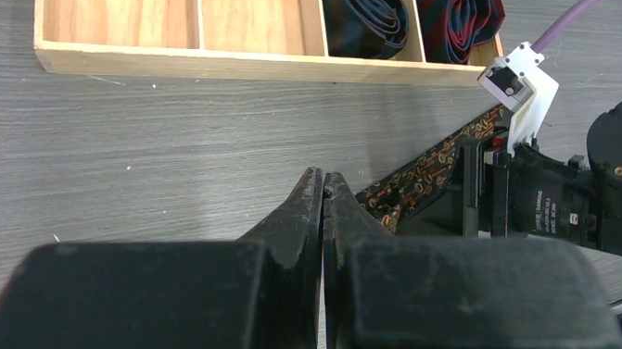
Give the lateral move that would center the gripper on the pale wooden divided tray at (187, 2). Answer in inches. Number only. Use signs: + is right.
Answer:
-4.9
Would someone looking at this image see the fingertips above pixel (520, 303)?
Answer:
yes
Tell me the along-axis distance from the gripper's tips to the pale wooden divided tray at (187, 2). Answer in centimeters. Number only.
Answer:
24.2
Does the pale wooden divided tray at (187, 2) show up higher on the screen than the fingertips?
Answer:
yes
